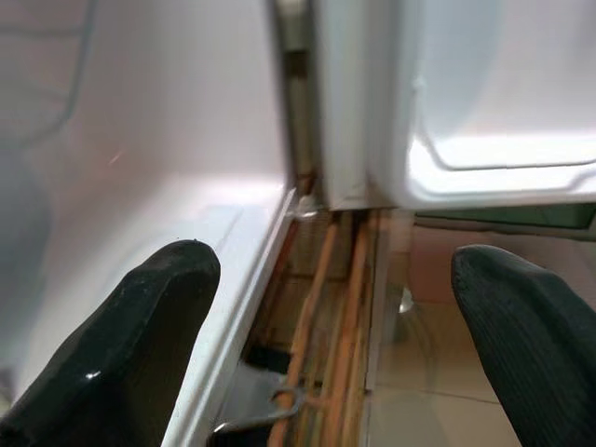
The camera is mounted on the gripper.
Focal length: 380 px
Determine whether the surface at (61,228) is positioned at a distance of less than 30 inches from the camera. yes
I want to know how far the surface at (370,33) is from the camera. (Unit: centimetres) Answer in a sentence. The distance from the camera to the surface at (370,33) is 23.9 centimetres.
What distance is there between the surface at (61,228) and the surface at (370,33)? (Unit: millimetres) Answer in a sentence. The distance from the surface at (61,228) to the surface at (370,33) is 267 millimetres.
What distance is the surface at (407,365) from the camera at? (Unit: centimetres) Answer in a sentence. The surface at (407,365) lies at roughly 88.3 centimetres from the camera.
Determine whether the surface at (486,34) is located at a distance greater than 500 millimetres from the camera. no
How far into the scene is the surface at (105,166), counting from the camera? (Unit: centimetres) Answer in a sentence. From where the picture was taken, the surface at (105,166) is about 33.4 centimetres away.
